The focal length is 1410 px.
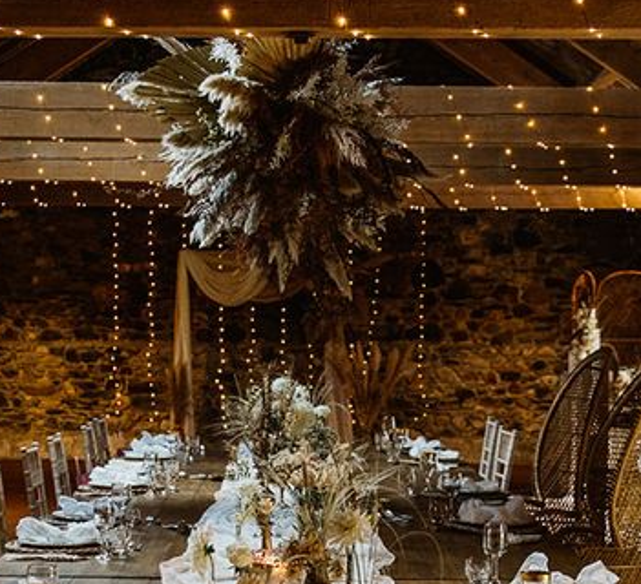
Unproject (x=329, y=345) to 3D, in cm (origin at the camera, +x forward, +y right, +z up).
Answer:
(626, 4, -24)

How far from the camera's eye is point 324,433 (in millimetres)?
4934

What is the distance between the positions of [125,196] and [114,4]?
22.6 feet

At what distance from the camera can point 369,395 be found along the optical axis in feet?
26.8

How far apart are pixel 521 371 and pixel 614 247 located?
1.59 m

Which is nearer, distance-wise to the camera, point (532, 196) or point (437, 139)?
point (437, 139)

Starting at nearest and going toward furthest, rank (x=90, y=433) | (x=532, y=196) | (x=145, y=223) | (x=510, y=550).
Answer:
(x=510, y=550) → (x=90, y=433) → (x=532, y=196) → (x=145, y=223)

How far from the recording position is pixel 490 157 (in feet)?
33.1

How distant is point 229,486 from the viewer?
538 cm

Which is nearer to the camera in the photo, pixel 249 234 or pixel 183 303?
pixel 249 234

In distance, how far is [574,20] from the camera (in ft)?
16.9

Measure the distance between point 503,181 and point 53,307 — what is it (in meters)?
6.30

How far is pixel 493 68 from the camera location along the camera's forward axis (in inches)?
464

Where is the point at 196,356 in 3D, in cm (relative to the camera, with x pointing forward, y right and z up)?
(1469, -130, -68)

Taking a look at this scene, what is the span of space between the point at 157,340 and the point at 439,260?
306 centimetres

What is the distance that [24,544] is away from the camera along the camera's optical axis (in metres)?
4.66

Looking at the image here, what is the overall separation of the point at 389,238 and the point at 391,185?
9.25m

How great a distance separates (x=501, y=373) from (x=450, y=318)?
2.57 ft

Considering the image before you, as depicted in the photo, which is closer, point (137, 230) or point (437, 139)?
point (437, 139)

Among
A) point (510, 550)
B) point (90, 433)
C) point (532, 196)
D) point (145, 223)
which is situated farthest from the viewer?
point (145, 223)

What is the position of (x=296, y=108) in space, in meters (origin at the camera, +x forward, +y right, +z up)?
(5.28, -0.09, 0.68)

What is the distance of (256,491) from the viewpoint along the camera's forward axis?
4.00 m

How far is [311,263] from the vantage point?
5.61 meters
